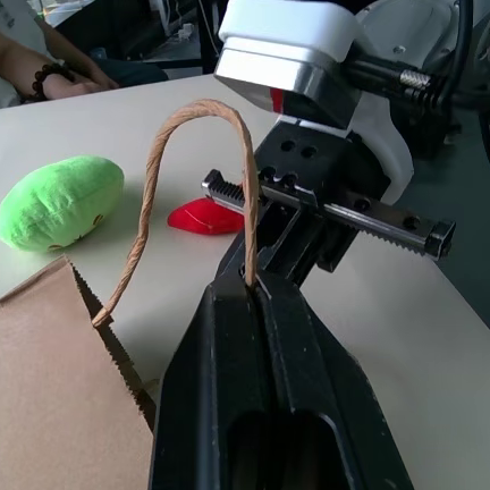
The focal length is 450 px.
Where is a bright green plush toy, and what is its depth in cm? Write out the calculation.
Pixel: (57, 204)
Endpoints: (3, 240), (116, 165)
Size in the image = √((116 - 3)² + (240 - 165)²) = 136 px
Real size ≈ 8.9 cm
Depth = focal length × real size / size in the image = 450 × 8.9 / 136 = 29.4 cm
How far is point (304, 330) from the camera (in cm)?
7.1
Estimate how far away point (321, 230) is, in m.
0.170
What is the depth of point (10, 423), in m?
0.135
